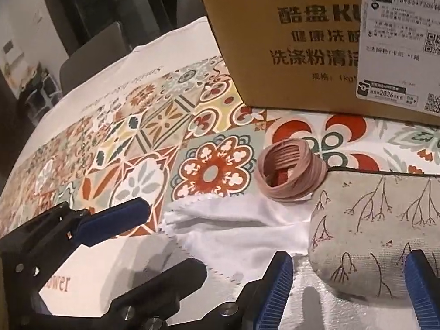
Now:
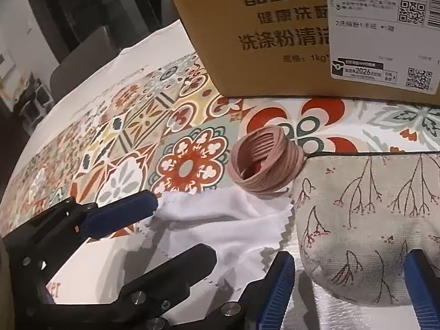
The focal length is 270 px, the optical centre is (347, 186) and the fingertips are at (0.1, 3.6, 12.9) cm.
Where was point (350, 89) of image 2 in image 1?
[372, 109]
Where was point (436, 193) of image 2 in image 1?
out of view
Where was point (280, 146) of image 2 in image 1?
[307, 159]
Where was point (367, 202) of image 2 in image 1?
[377, 212]
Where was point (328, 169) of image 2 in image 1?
[345, 183]
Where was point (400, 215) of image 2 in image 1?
[407, 223]
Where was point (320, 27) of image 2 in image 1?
[351, 50]
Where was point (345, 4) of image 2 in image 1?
[376, 31]
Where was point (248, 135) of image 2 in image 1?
[273, 145]
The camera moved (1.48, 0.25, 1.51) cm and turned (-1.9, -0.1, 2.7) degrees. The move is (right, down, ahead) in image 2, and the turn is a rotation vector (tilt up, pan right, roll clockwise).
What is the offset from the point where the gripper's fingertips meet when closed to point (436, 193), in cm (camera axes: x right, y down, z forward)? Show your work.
Same point in image 1: out of view, so can't triangulate
Depth by eye ~ 13.1 cm
Right of the camera ~ 4.5 cm
Down from the camera ~ 0.4 cm
Offset = (right, down, depth) - fingertips = (4.5, 0.4, 13.1) - (0.1, 3.6, 12.9) = (4.4, -3.2, 0.2) cm
Between the fingers? no
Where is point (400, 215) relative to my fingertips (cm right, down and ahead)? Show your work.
Same point in image 1: (407, 223)
Lens distortion: too large to triangulate
Depth by eye ~ 12.5 cm
Right of the camera = (x - centre x) * depth / focal length = (400 - 347) * 12.5 / 270 = 2.5 cm
Down from the camera = (y - centre y) * depth / focal length = (215 - 186) * 12.5 / 270 = 1.3 cm
Offset = (right, down, depth) - fingertips = (2.5, 1.3, 12.5) - (0.1, 3.6, 12.9) = (2.4, -2.3, -0.4) cm
Between the fingers? no
